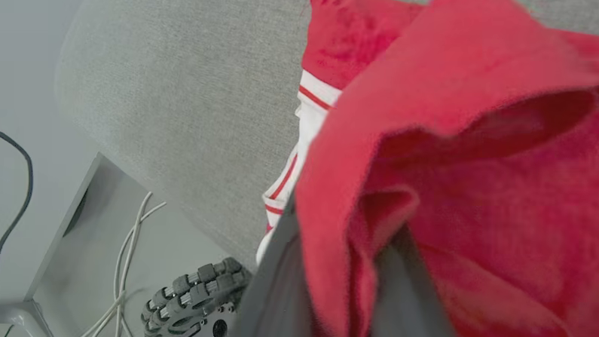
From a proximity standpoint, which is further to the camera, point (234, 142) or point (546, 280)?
point (234, 142)

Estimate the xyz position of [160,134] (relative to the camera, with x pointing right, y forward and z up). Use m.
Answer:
(-0.119, 0.329, 0.030)

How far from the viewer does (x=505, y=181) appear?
14.1 cm

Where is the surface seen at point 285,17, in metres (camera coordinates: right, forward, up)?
(-0.010, 0.253, 0.106)

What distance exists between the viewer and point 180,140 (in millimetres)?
309

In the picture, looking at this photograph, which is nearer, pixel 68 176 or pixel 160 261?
pixel 160 261

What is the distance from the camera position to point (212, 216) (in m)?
0.275

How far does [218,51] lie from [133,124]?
0.121 meters

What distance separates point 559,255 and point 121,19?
17.74 inches

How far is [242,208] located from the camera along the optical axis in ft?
0.842

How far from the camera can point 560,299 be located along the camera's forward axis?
0.131 m

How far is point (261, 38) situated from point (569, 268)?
0.748 feet

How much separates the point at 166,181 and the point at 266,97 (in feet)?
0.387

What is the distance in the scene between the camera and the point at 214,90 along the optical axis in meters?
0.290

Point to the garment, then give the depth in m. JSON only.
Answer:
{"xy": [571, 185], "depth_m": 0.133}

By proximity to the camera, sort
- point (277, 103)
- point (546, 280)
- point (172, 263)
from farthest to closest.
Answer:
point (172, 263) > point (277, 103) > point (546, 280)

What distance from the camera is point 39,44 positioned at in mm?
751

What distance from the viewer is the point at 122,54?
0.391 meters
